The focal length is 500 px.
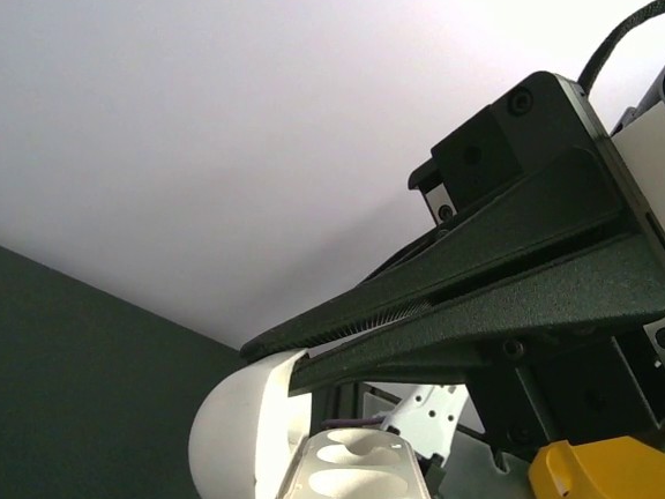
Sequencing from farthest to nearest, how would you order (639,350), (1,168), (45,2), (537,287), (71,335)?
(1,168), (45,2), (71,335), (639,350), (537,287)

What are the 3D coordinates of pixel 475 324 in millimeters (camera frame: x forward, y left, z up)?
(107, -31, -16)

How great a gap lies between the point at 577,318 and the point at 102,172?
76.2 cm

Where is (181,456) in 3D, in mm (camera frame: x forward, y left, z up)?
(545, 161, -223)

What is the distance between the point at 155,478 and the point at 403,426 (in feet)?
0.835

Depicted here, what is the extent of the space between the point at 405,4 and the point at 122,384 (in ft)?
1.944

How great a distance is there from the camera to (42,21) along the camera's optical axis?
692mm

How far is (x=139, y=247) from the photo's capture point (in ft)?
2.555

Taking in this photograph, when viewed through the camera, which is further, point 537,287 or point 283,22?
point 283,22

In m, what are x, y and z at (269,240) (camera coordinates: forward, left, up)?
(0.761, 0.093, 0.013)

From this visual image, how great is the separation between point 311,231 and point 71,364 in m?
0.354

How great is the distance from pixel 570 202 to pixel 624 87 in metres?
0.668

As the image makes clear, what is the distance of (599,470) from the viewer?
78.3 cm

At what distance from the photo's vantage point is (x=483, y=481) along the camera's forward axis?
0.726 metres

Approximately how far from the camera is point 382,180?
0.722m

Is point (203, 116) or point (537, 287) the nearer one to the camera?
point (537, 287)

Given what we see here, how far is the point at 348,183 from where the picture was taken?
72.6cm

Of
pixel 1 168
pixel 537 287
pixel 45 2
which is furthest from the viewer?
pixel 1 168

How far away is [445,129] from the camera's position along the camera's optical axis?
0.694 metres

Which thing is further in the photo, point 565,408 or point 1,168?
point 1,168

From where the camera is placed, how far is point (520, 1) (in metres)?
0.636

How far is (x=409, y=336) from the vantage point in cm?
10.7

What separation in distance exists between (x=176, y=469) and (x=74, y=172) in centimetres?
46.4
